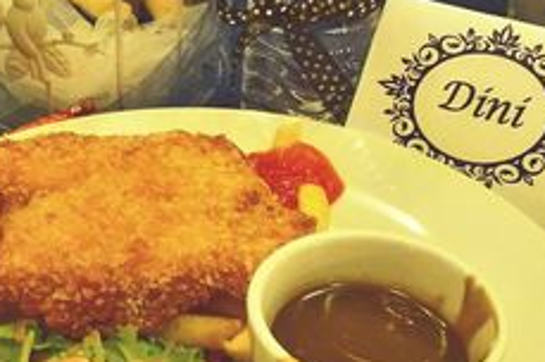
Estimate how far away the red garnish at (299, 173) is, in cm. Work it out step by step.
Endpoints: (247, 155), (342, 192)
Physical size: about 4.1 cm
Size in the image = sqrt((342 - 247)^2 + (192 - 155)^2) = 102 px
Focal length: about 760 px
Depth = focal length * physical size / size in the image = 760 * 4.1 / 102 = 30.5 cm
